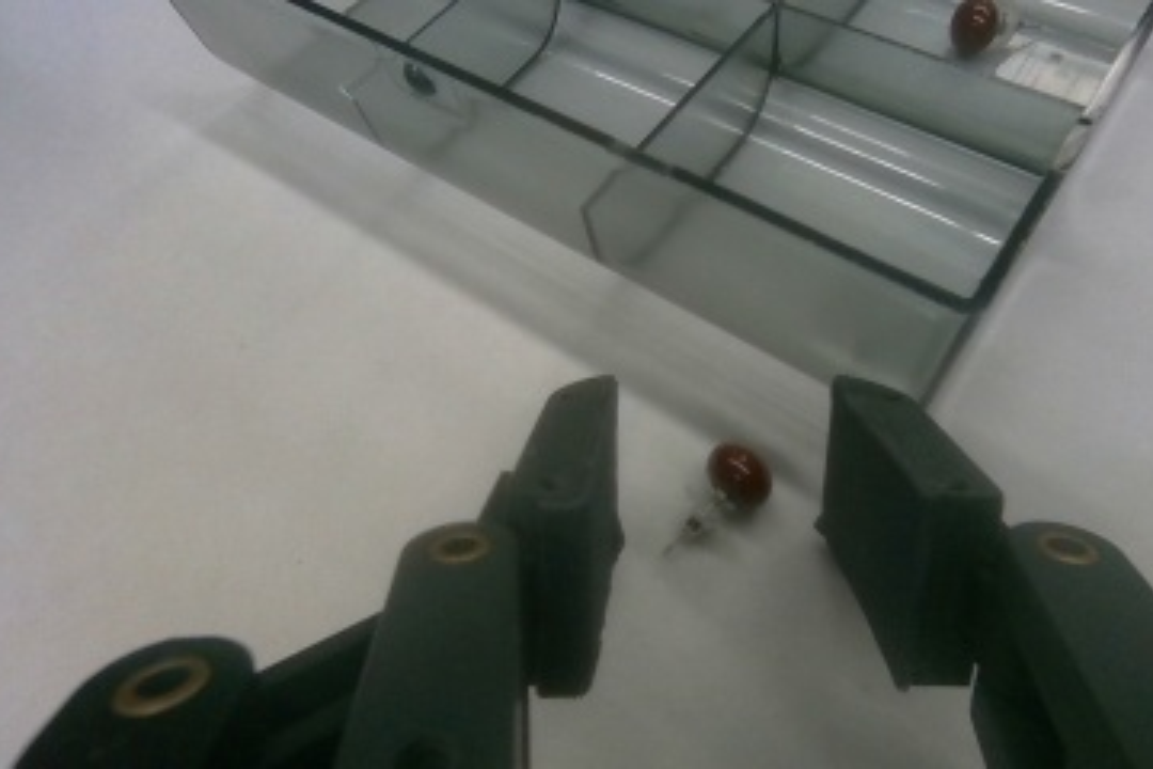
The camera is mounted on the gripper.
> Please work out how wide the small red bead at (735, 469) is. A rough figure will do.
It's about 1 cm across.
